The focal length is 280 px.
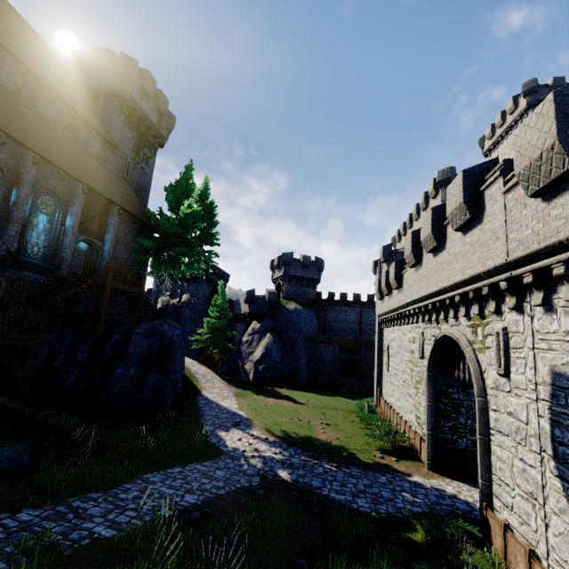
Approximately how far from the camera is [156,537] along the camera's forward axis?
5992 mm

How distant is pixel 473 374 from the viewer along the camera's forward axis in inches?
396

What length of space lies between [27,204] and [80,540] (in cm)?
1493

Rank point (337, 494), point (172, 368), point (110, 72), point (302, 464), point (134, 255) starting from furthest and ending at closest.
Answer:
point (110, 72), point (134, 255), point (172, 368), point (302, 464), point (337, 494)

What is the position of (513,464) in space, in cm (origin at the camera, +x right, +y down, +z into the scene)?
(651, 512, 809)

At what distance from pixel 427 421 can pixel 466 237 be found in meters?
9.31

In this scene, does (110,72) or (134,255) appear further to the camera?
(110,72)

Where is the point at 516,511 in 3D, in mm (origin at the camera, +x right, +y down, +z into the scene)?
(6420, 6297, 7887)

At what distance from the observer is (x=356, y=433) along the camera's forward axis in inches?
723

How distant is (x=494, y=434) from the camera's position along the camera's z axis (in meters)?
9.03

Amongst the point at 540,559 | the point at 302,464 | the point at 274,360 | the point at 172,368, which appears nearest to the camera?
the point at 540,559

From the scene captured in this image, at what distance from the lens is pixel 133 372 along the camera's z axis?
17.7 meters

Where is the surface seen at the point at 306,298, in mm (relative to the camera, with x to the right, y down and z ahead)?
(3199, 2024, 41781)

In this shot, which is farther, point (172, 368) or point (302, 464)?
point (172, 368)

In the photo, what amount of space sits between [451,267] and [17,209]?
20.0 meters

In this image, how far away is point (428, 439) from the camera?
46.0ft

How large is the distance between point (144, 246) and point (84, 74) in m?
16.9

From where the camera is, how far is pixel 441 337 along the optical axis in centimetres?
1309

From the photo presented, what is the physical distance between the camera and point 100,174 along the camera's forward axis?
1986 cm

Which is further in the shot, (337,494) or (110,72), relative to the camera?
(110,72)

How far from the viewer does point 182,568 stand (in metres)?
5.88

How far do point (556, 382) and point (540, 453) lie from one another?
1.93 metres

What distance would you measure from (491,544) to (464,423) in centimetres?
608
